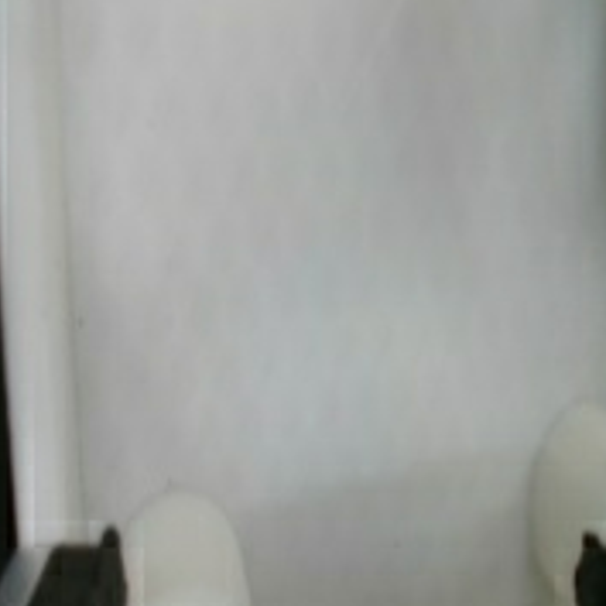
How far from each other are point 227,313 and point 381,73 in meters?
0.049

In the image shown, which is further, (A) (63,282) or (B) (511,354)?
(B) (511,354)

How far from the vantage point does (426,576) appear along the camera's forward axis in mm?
149

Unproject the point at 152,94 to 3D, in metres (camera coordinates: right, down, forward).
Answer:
(-0.032, -0.025, 0.117)

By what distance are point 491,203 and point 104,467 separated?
0.333 ft

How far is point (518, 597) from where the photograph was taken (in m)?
0.158

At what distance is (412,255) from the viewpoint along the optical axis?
0.446ft

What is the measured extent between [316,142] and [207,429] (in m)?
0.046

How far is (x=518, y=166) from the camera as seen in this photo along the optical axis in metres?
0.140

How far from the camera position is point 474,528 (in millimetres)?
151

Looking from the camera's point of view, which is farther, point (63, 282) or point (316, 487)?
point (316, 487)

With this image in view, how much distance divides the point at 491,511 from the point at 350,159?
71mm

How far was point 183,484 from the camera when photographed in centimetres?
12.9

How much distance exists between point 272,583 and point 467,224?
0.236 feet

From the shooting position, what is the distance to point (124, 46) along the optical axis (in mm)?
114

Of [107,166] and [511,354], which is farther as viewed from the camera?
[511,354]

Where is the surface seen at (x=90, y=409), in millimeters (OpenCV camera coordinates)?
(-47, 13, 122)

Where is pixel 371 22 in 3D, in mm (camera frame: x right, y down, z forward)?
(16, -37, 126)

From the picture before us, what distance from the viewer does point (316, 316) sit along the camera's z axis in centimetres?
13.2

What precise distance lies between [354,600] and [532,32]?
0.311 feet

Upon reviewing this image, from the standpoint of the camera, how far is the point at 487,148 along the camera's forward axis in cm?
13.8
